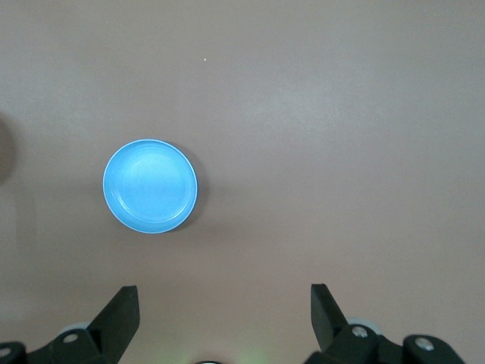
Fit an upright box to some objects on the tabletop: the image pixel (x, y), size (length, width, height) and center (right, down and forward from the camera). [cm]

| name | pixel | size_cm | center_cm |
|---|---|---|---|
| blue plate | [149, 186] | [19.1, 19.0, 1.7] | [-19.2, 1.0, 61.7] |

